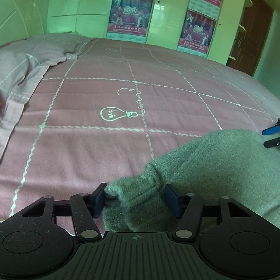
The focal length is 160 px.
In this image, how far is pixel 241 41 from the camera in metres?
1.78

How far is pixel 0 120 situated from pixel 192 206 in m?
0.23

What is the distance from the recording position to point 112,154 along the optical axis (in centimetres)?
15.1

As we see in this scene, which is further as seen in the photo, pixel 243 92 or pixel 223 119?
pixel 243 92

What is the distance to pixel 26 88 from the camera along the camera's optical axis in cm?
20.5

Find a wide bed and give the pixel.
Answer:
[158, 103]

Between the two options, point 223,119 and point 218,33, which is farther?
point 218,33

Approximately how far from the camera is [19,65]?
0.706 feet

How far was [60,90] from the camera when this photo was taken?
22.1 cm

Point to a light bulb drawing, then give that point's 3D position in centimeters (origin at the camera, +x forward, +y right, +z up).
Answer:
(118,113), at (20.2, -2.6, 3.3)

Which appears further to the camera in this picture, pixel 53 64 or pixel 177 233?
pixel 53 64

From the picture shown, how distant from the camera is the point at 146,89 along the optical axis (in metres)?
0.27

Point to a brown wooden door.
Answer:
(251, 36)

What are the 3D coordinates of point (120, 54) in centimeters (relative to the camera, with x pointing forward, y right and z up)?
(47.4, -6.2, 28.3)

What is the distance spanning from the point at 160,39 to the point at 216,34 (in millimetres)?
691

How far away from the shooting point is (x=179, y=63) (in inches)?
21.08

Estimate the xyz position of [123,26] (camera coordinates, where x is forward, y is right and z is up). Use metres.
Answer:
(1.220, -0.148, 1.064)

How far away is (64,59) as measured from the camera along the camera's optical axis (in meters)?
0.32

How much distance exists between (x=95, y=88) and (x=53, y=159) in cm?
14.9

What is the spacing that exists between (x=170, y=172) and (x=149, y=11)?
1604mm
